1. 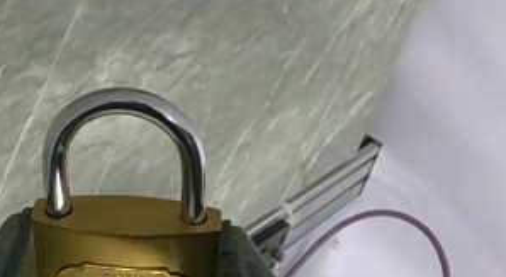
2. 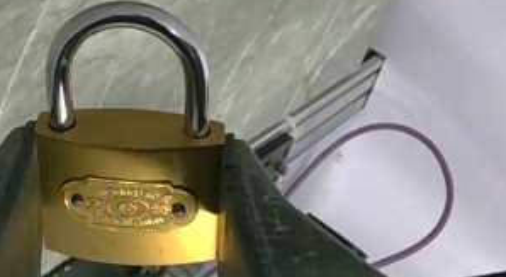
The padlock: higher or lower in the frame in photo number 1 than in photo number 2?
lower

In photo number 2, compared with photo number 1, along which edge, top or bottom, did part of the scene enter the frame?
bottom

